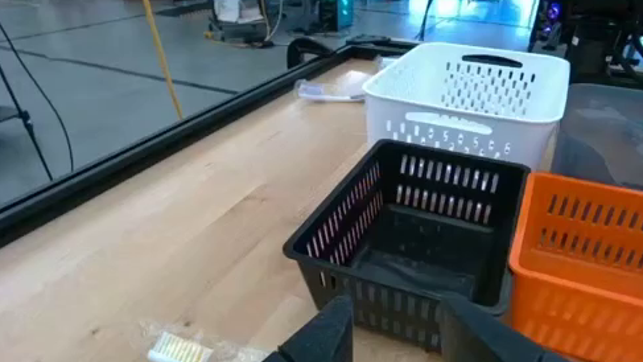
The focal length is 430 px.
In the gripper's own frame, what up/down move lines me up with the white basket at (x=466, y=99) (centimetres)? 3.6 centimetres up
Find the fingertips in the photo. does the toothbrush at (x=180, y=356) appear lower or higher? lower
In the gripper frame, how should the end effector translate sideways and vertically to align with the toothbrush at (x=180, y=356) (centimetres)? 10.0 centimetres left, then 7.7 centimetres down
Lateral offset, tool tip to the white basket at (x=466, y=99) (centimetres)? 10.9 centimetres right
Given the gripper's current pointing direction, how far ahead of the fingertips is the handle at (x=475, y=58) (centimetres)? ~37.9 centimetres
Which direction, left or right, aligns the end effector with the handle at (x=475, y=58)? right
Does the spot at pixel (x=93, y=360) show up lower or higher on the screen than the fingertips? lower
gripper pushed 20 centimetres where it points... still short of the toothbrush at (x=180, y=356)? no
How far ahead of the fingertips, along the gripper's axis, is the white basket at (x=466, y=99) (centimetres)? ~38.4 centimetres
